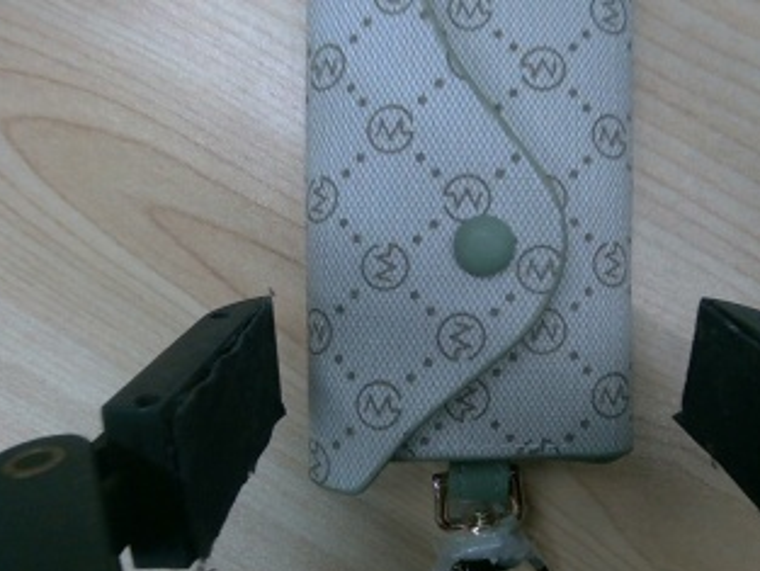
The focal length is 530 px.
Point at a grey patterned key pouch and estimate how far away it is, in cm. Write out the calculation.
Pixel: (469, 232)
Endpoints: (309, 246), (630, 246)
Apparent size = 630 − 309 = 321 px
True size ≈ 6.3 cm
Depth = focal length × true size / apparent size = 530 × 6.3 / 321 = 10.4 cm
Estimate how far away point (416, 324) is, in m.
0.10
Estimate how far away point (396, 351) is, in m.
0.10
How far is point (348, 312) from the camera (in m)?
0.10
